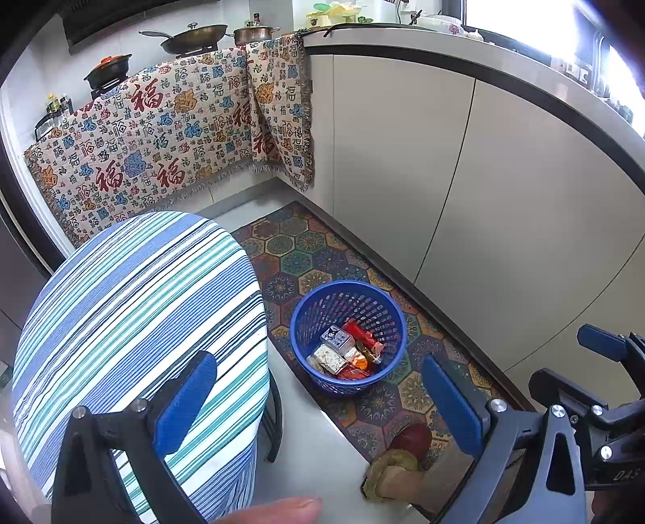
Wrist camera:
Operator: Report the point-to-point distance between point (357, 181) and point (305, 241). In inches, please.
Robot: 15.2 inches
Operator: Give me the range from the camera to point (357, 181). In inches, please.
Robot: 28.7 inches
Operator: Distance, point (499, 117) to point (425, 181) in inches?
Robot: 10.0 inches
